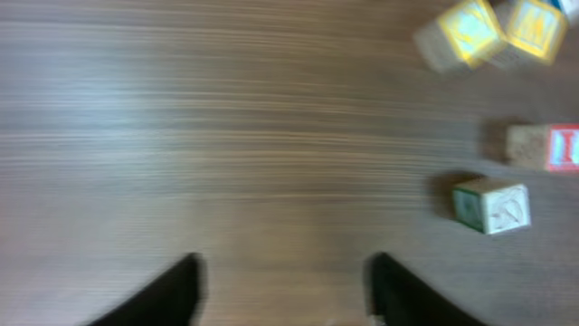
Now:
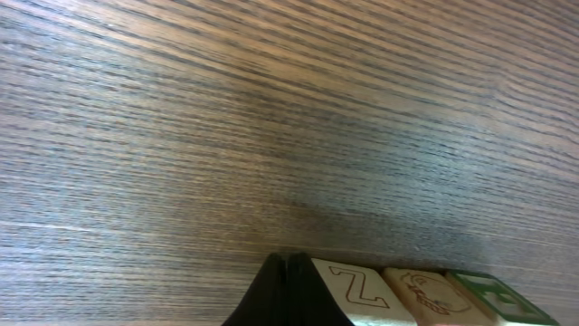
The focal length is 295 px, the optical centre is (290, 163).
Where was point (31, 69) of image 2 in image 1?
out of view
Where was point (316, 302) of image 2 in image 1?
on the gripper
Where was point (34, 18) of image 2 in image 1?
out of view
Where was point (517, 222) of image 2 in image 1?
out of view
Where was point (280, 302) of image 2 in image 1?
on the gripper
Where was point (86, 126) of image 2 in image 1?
out of view
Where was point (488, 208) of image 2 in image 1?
out of view
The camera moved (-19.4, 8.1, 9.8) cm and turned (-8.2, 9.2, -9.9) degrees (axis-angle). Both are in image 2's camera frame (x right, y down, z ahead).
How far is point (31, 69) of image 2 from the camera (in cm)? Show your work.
In image 1: out of view, so can't triangulate
Estimated depth ≈ 7.8 cm
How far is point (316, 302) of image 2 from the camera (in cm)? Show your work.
In image 1: it moves with the camera, so can't triangulate
Estimated depth ≈ 6.2 cm
